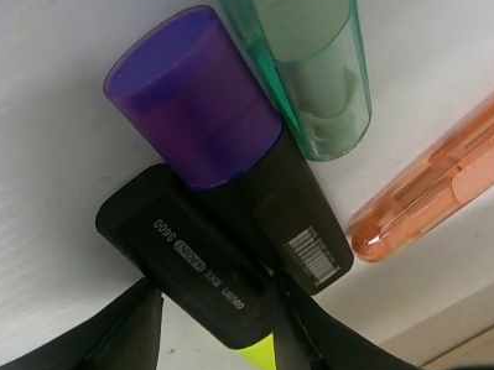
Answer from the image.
* **sideways move to the orange pen at pixel (x=466, y=161):** Right by 7.9 centimeters.
* **the green translucent tube at pixel (x=300, y=31) z-depth:** 10.3 centimeters.
* **lateral gap to the yellow cap at pixel (x=261, y=354):** Right by 1.6 centimeters.
* **the green translucent tube at pixel (x=300, y=31) side-to-side offset:** Right by 1.9 centimeters.
* **the purple-capped highlighter at pixel (x=193, y=100) fingertip range:** 6.7 centimeters.
